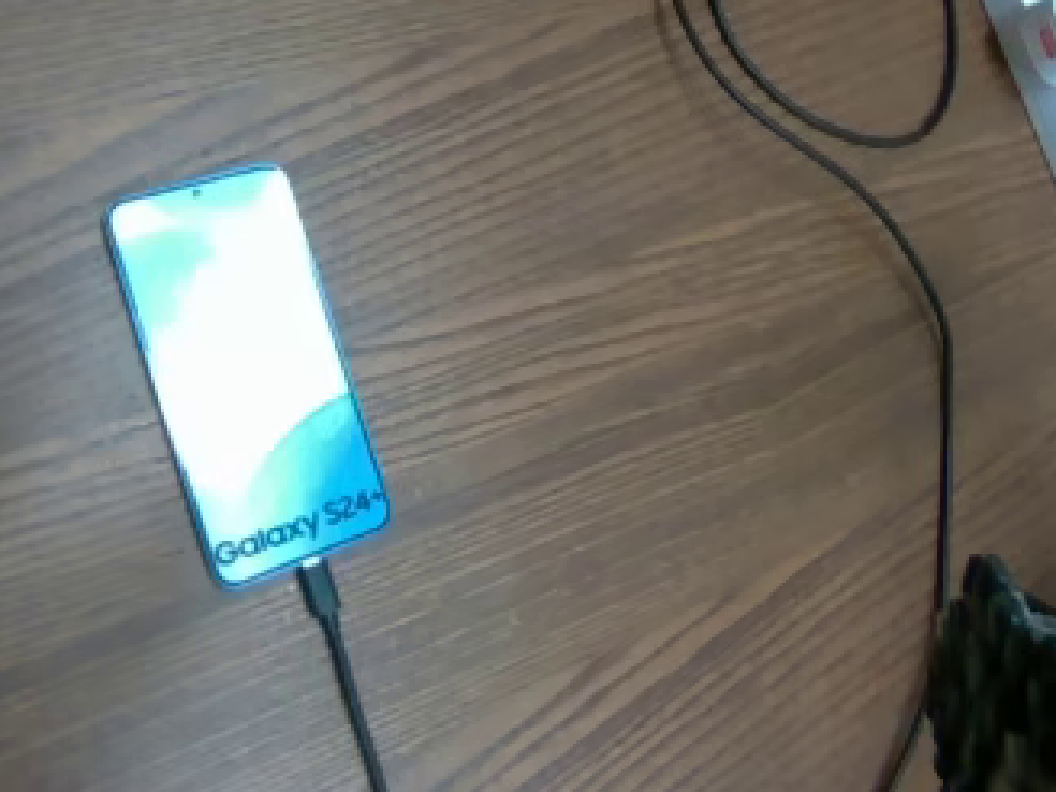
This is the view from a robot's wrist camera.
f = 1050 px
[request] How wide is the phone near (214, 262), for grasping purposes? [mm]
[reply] Maybe 75 mm.
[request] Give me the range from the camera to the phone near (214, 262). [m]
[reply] The camera is 0.421 m from the phone near (214, 262).
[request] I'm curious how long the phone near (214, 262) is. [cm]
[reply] 15.5 cm, roughly.
